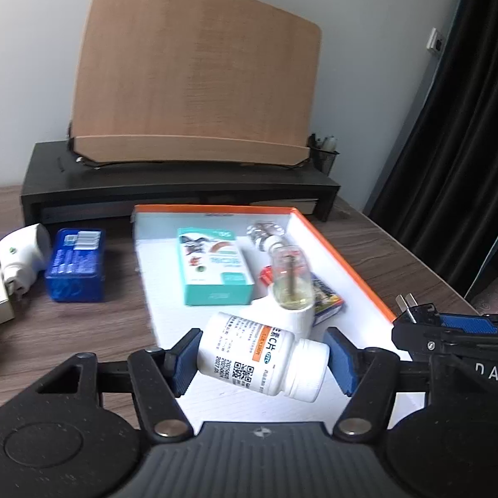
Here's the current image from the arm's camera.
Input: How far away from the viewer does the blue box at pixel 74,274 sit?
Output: around 10.2 inches
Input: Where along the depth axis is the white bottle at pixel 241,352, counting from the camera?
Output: around 5.0 inches
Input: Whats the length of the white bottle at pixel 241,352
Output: around 2.2 inches
